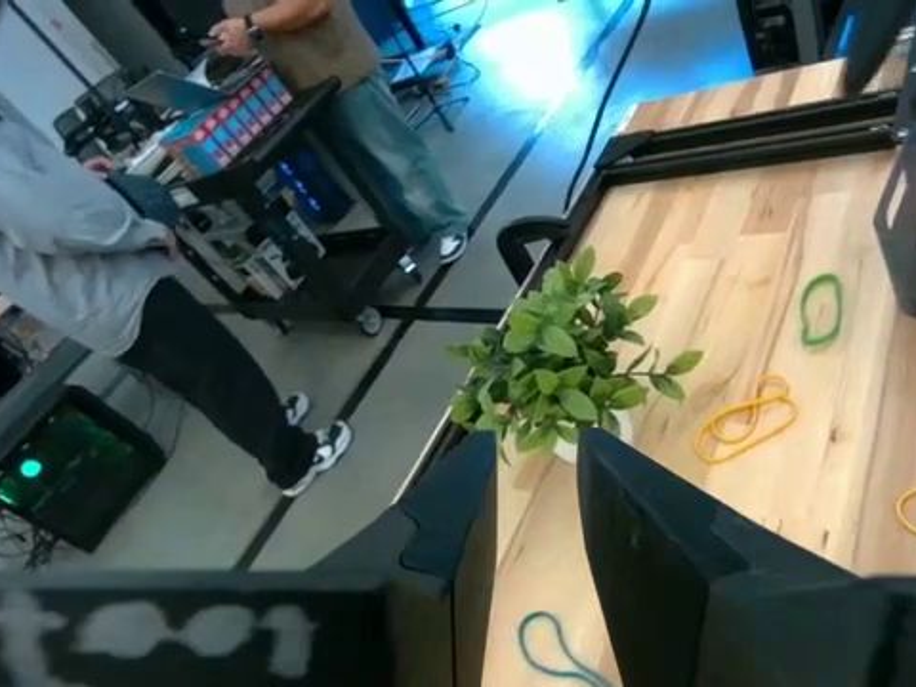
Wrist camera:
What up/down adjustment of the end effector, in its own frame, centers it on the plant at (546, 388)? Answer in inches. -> Down by 3.9 inches.
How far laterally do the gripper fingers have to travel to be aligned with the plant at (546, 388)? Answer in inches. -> Right by 1.1 inches.
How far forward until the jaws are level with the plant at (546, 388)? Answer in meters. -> ~0.262 meters.
